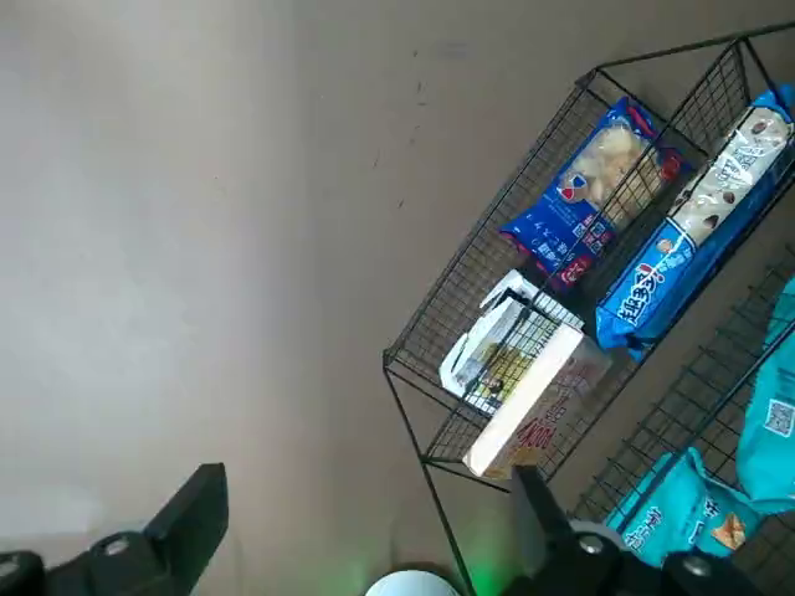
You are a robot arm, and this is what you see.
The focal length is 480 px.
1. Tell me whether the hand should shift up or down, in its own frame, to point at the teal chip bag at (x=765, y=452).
Down.
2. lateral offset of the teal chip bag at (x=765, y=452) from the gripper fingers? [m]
0.183m to the right.
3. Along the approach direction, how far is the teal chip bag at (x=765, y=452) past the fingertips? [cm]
Around 7.0cm.
